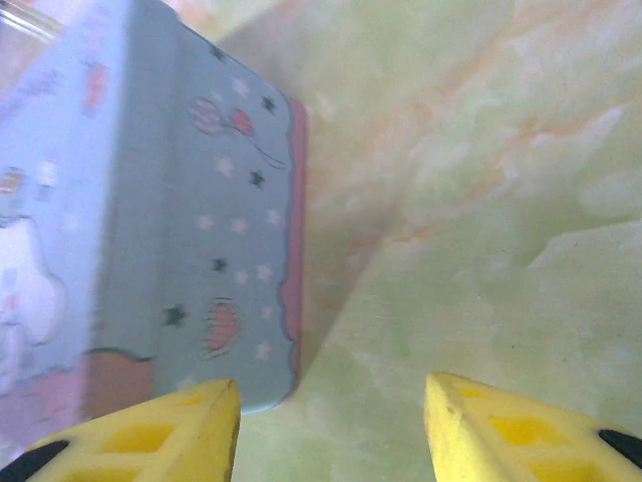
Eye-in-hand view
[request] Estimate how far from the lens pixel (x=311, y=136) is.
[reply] Its depth is about 15.8 cm.
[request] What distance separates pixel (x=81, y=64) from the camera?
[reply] Approximately 11.6 cm.
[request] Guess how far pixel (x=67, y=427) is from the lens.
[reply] I'd estimate 8.6 cm.
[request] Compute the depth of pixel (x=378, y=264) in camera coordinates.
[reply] It's roughly 13.0 cm from the lens.
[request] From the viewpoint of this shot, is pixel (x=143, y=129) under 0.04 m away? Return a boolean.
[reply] false
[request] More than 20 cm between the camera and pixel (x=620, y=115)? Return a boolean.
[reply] false
